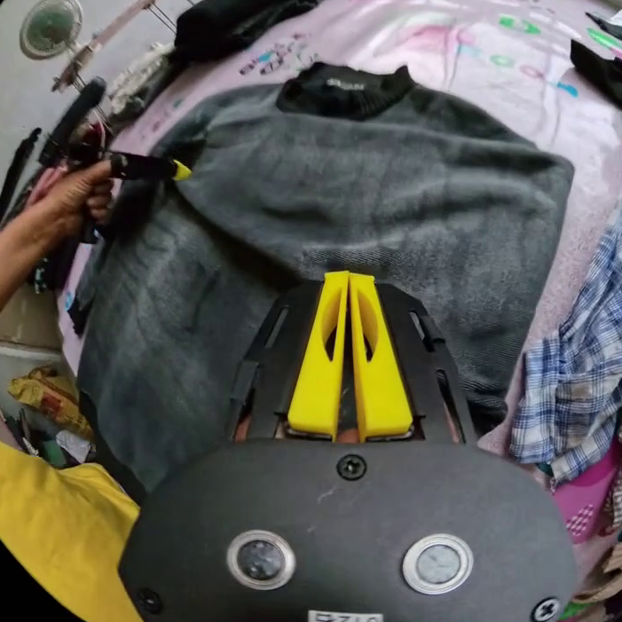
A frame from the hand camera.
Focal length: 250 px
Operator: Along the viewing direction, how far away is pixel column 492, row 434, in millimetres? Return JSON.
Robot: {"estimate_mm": 165}
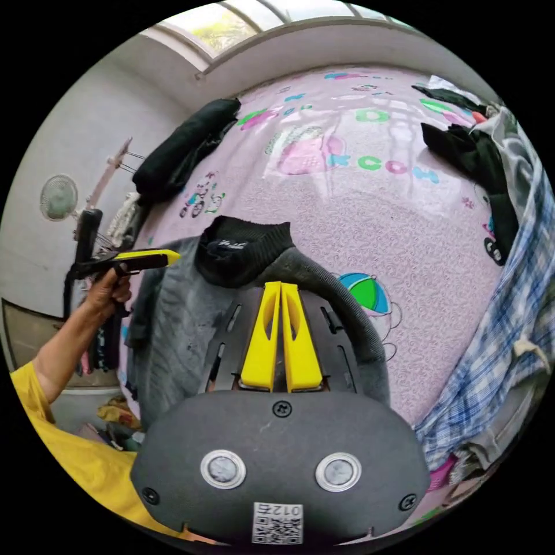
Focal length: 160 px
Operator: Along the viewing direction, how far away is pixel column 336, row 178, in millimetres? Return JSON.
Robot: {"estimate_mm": 243}
